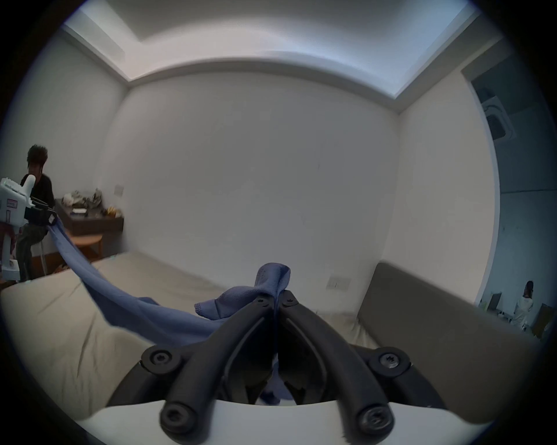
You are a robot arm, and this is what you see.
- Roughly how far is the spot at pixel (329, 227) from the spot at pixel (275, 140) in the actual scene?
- about 29 in
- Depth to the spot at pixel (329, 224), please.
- about 43 in
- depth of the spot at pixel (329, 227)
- about 43 in
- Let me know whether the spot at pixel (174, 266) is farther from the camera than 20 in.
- yes
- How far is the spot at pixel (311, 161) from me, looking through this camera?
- about 43 in
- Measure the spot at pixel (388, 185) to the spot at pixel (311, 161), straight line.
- about 25 in
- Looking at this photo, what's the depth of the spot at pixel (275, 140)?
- about 43 in
